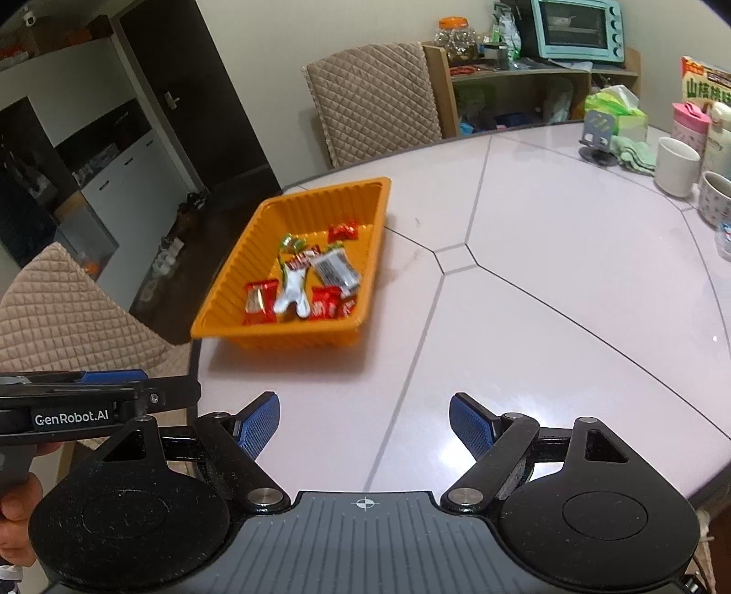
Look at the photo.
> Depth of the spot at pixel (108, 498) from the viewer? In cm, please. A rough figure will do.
5
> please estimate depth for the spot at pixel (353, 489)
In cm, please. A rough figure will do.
27
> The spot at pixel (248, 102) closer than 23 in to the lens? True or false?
False
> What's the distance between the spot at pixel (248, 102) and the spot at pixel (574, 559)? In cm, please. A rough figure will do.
158
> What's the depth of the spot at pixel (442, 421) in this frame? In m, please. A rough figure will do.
0.29
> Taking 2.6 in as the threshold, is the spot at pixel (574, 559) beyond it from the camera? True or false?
False
